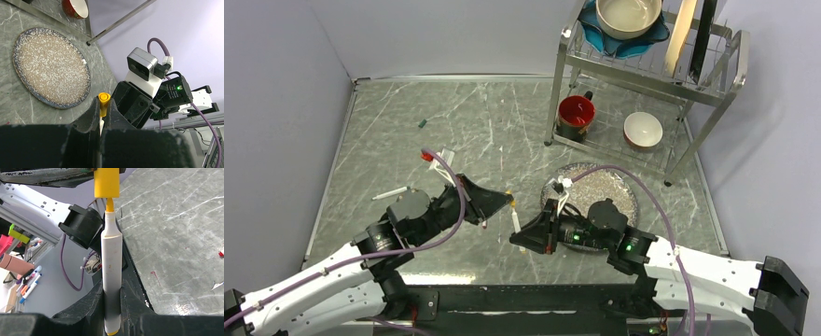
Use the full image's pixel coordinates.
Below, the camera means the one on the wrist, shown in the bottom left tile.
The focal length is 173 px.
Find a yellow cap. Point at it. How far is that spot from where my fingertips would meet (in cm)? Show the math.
Where the fingertips would meet: at (112, 283), depth ≈ 14.9 cm
Yellow cap: at (107, 177), depth ≈ 8.0 cm
Forward = object depth - fingertip depth = 8.0 - 14.9 = -6.9 cm
Right of the fingertips ≈ 0.0 cm
Down from the fingertips ≈ -5.8 cm
Distance = √(forward² + right² + down²) = √((-6.9)² + 0.0² + (-5.8)²) = 9.0 cm
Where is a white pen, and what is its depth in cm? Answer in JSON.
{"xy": [111, 259], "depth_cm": 10.8}
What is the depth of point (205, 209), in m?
0.35
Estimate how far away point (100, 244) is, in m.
0.44
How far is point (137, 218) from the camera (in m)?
0.48
